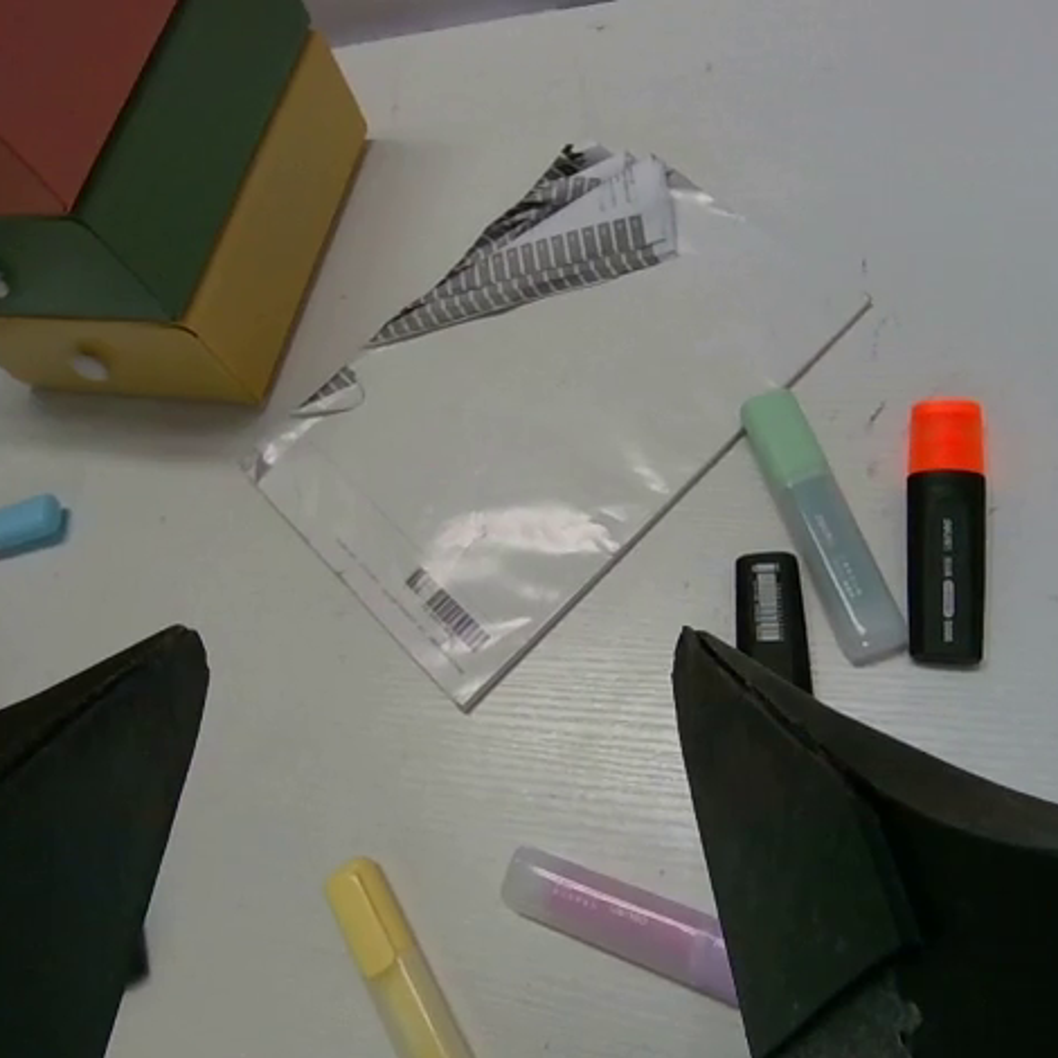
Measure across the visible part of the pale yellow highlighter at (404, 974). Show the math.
True span: about 2.3 cm
Endpoints: (370, 990), (425, 965)
Span in the image = sqrt((425 - 370)^2 + (990 - 965)^2) = 60 px
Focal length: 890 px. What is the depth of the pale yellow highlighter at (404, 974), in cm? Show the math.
Depth = focal length * true span / span in the image = 890 * 2.3 / 60 = 34.1 cm
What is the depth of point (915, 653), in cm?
32.1
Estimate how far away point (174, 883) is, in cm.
38.7
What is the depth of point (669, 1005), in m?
0.31
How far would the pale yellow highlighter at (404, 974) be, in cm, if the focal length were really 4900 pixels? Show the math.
Depth = focal length * true span / span in the image = 4900 * 2.3 / 60 = 187.8 cm
